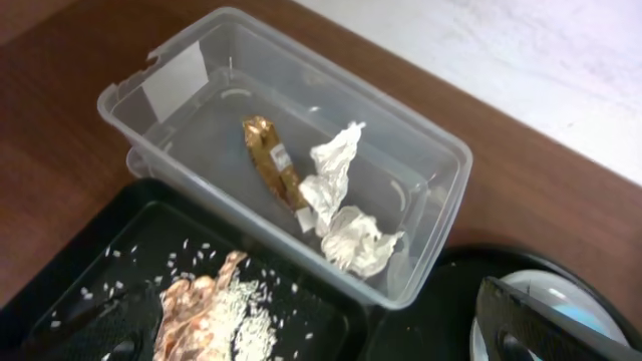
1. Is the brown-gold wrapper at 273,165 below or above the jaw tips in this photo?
above
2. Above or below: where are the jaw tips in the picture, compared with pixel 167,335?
above
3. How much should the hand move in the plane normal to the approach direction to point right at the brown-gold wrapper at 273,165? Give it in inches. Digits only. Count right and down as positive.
[-2.2, 3.0]
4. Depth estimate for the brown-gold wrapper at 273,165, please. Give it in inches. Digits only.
14.7
